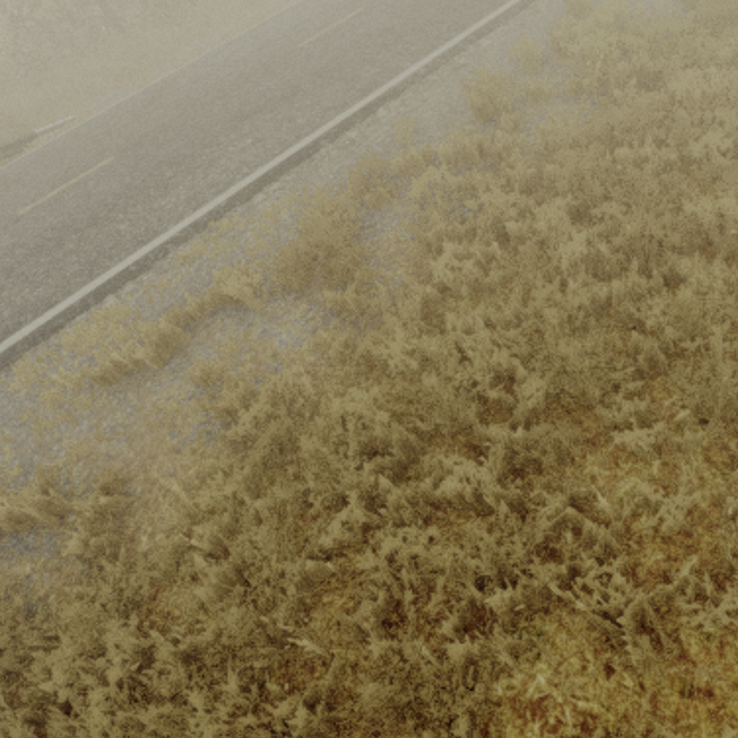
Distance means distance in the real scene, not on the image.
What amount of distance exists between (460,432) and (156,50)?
1545 centimetres

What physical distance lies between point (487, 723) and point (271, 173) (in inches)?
293

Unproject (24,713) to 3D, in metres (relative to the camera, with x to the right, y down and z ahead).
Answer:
(-2.23, 2.23, 4.97)

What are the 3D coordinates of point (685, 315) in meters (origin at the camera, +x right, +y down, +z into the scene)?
(2.44, -0.41, 4.53)

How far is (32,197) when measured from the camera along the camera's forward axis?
1148 cm

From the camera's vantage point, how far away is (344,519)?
4741 mm

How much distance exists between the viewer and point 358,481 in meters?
5.00

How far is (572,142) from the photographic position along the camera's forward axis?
21.7 feet

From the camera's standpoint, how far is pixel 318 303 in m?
6.83

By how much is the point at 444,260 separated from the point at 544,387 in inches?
76.2

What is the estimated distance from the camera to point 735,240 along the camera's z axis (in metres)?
5.01

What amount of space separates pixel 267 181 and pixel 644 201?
5.49 metres

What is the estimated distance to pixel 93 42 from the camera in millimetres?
18792

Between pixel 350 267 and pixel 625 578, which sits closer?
pixel 625 578

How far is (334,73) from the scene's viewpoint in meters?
10.6

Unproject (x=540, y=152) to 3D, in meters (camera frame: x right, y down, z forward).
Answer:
(2.10, -2.65, 7.17)

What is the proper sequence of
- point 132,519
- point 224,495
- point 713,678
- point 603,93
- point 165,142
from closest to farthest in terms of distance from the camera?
point 713,678 → point 224,495 → point 132,519 → point 603,93 → point 165,142

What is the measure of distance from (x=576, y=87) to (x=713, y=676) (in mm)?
6883

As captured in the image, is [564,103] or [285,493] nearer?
[285,493]

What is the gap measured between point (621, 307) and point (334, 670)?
10.9 ft

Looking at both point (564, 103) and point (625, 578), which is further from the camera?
point (564, 103)

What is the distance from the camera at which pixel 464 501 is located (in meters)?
4.68

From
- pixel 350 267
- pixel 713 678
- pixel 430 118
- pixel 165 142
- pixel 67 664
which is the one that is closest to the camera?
pixel 713 678
